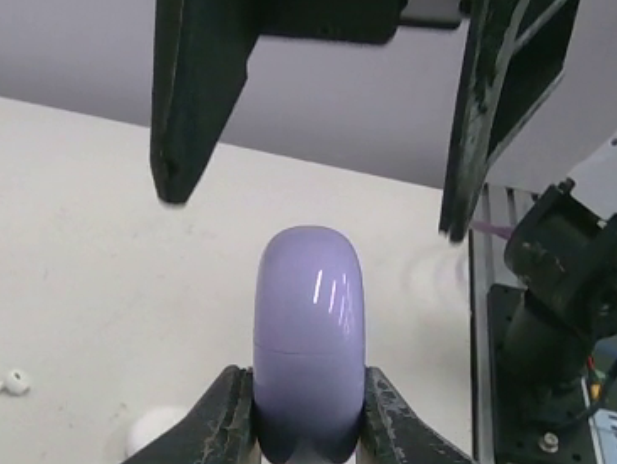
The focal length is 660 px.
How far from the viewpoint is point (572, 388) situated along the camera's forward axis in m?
0.487

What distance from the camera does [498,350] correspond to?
1.707 feet

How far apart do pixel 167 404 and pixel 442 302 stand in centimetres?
26.0

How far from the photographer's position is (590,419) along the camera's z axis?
0.486 meters

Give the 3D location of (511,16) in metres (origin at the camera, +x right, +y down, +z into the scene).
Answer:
(0.038, -0.041, 0.129)

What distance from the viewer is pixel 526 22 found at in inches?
5.89

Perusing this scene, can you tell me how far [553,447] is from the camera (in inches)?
17.38

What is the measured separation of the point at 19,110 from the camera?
76.2 centimetres

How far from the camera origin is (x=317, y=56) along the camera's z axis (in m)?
0.739

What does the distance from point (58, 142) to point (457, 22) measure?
23.83 inches

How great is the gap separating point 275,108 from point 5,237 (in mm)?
338

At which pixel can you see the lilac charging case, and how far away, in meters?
[309,334], 0.110 meters

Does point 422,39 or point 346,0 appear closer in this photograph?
point 346,0

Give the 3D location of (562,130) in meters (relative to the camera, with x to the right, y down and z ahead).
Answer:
(0.280, -0.110, 0.743)

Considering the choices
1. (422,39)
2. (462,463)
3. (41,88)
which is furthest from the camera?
(41,88)

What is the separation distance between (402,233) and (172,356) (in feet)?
0.921

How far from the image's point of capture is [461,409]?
0.471m

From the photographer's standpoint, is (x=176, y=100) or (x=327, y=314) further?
(x=176, y=100)
